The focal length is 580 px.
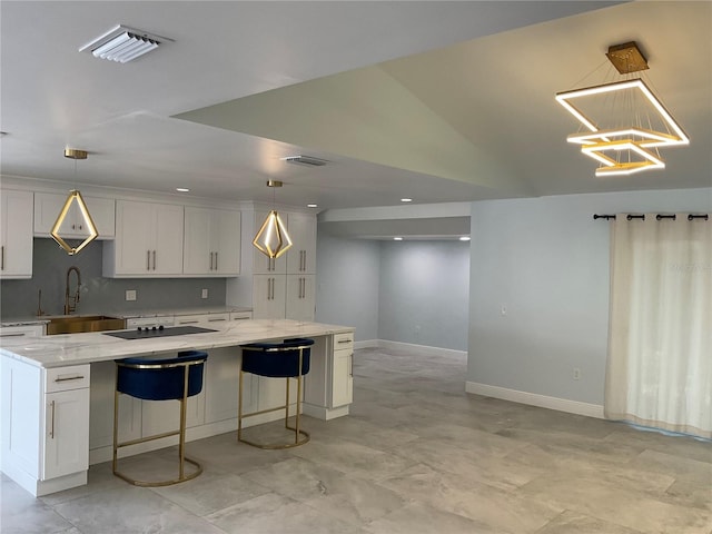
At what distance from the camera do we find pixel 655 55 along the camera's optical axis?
367 cm

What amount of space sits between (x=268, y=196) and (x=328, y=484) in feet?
12.9

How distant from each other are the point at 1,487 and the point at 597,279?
5.66 meters

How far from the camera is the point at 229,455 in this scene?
4.67 m

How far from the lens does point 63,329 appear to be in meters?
5.86

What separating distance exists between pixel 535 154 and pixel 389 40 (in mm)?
3693

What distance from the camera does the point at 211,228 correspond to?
7480mm

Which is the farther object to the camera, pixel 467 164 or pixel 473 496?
pixel 467 164

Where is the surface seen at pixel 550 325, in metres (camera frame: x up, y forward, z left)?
(-0.66, 6.54, -2.20)

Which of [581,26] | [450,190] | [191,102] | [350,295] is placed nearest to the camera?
[191,102]

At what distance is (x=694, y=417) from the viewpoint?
18.2 ft

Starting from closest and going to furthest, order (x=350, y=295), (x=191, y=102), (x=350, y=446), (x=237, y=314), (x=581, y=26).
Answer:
(x=191, y=102), (x=581, y=26), (x=350, y=446), (x=237, y=314), (x=350, y=295)

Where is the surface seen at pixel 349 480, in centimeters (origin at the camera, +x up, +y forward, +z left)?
(-156, 421, 4)

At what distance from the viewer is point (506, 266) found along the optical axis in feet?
22.7

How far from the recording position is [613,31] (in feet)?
11.6

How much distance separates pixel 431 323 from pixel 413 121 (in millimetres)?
5806

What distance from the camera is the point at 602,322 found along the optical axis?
616 centimetres

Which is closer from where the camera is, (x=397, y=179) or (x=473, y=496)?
(x=473, y=496)

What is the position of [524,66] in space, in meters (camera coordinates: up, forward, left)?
(1.44, 4.12, -1.21)

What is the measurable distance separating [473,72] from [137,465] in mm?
3927

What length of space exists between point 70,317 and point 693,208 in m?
6.46

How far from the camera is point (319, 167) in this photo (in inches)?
186

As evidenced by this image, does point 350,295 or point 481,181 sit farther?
point 350,295
